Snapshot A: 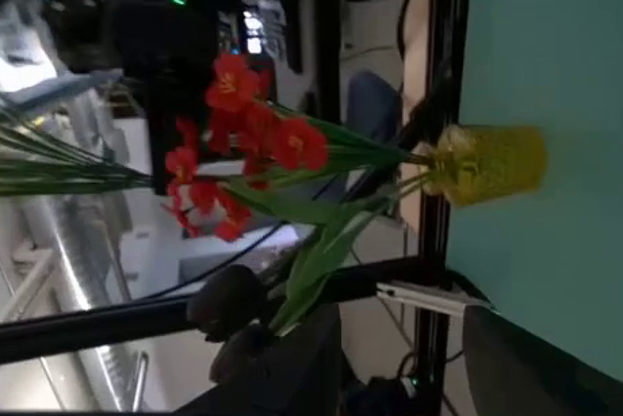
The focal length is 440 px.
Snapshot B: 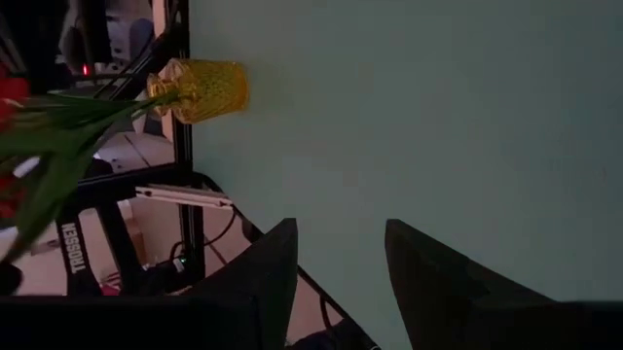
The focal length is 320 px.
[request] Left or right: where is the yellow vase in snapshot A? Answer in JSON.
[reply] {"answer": "right"}
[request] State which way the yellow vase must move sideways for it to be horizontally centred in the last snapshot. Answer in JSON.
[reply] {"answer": "right"}
